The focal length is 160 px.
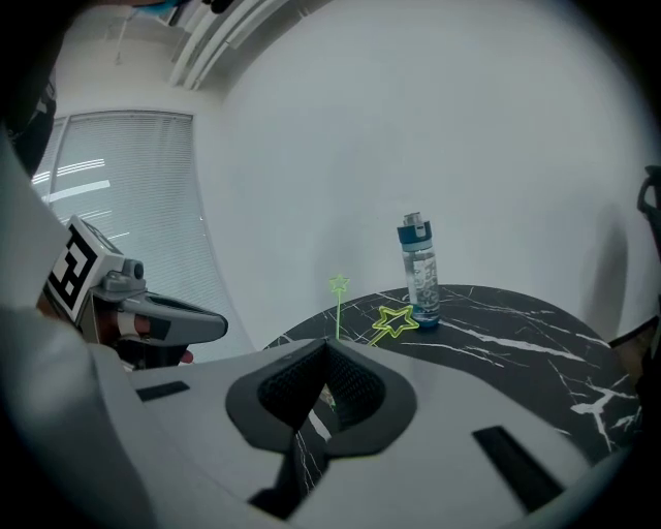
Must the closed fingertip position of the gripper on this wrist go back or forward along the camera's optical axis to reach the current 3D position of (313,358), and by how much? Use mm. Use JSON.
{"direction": "back", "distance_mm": 19}

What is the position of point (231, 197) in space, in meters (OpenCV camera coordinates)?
(-0.725, -0.477, 0.976)

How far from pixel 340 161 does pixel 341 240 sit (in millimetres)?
356

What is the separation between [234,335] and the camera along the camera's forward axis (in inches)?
41.09

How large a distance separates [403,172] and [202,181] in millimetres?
1433

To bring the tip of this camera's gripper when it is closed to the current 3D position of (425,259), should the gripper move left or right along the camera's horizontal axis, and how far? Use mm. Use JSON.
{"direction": "right", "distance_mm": 197}

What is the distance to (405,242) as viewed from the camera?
304 millimetres

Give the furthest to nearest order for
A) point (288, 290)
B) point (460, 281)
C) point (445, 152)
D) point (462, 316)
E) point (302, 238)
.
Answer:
point (288, 290)
point (302, 238)
point (460, 281)
point (445, 152)
point (462, 316)

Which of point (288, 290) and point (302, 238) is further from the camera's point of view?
point (288, 290)

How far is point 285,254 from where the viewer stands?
86.7cm

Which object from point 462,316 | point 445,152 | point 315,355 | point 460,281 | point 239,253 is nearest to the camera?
point 315,355

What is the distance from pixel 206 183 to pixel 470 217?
67.55 inches

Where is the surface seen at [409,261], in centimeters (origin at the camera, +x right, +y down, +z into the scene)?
(16.7, -0.3, 31.2)

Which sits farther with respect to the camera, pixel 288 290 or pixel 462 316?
pixel 288 290

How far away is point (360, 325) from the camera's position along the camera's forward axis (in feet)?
1.362

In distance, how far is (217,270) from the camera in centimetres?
101.5

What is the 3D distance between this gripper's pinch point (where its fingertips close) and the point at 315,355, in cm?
1.8

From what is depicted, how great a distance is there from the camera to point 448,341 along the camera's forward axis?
0.836 ft

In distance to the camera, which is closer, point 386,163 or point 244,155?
point 386,163

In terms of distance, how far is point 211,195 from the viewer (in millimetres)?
1046

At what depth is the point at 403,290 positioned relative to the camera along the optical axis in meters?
0.534

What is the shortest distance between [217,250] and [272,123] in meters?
1.015

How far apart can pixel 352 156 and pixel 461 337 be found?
72.4 cm

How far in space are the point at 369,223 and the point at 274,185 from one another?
57.5cm

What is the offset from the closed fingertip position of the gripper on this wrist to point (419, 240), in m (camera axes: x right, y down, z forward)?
(0.181, -0.098, 0.175)

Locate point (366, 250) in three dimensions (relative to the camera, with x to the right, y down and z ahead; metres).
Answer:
(0.152, -0.055, 0.669)

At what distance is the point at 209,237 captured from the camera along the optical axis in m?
1.009
